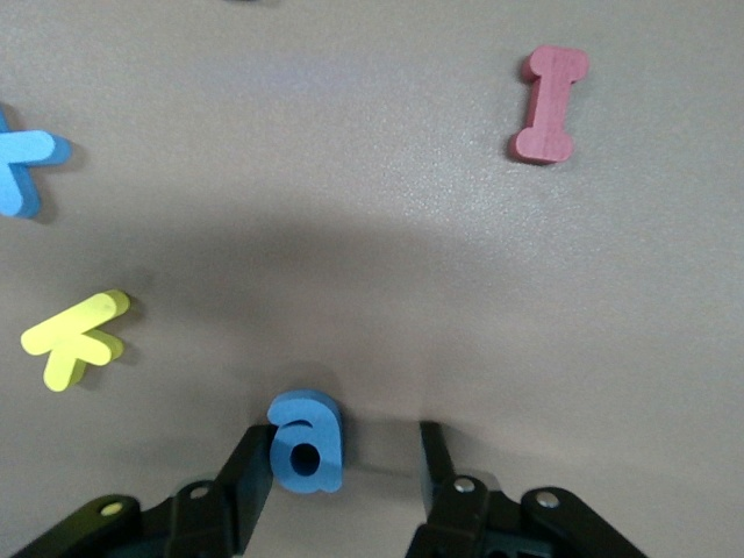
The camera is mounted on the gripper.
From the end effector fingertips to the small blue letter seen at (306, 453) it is 16 mm.
